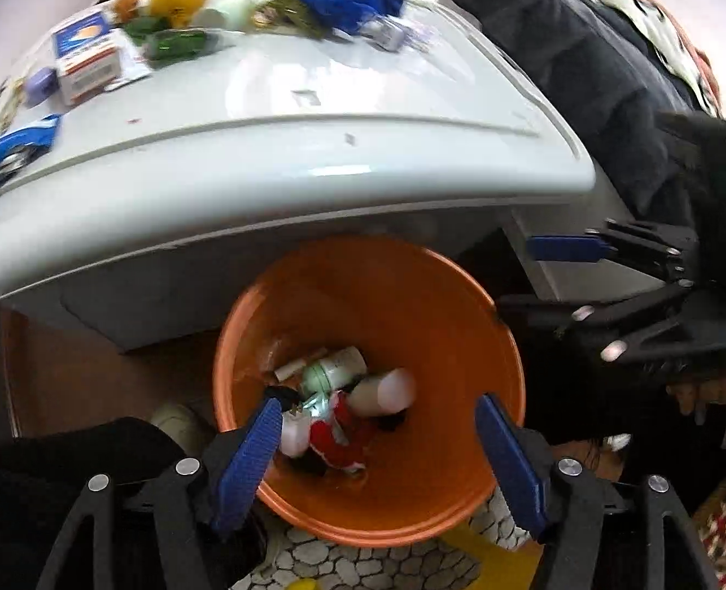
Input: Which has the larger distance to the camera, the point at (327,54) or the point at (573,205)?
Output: the point at (573,205)
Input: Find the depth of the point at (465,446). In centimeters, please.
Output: 28.4 cm
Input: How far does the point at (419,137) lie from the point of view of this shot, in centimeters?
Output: 22.0 cm
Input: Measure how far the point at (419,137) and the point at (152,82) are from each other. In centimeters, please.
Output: 21.0 cm
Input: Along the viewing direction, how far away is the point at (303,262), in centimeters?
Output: 24.9 cm
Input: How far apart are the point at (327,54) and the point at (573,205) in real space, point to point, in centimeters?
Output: 40.3 cm
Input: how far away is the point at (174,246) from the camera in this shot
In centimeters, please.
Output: 15.7 cm
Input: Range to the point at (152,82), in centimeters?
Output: 17.8 cm
